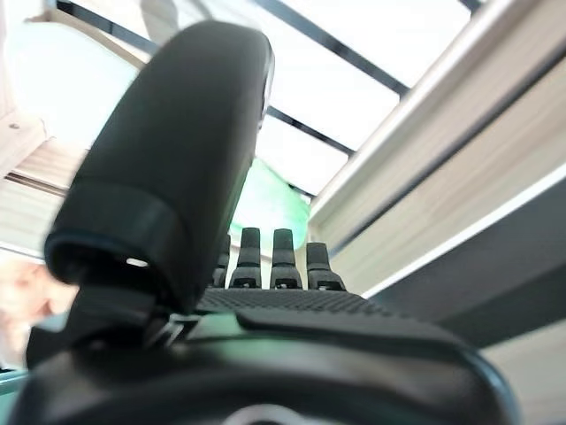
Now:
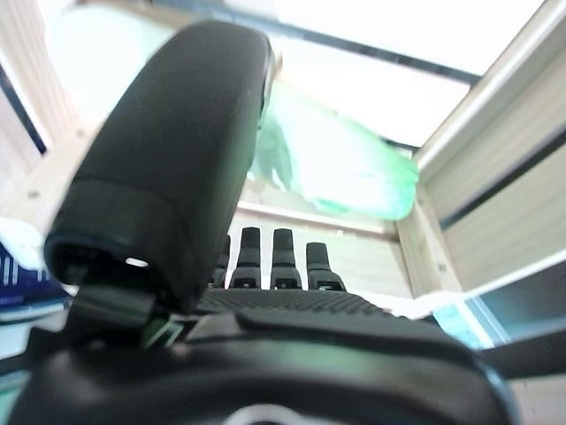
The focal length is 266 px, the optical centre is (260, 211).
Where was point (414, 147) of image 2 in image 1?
[311, 195]
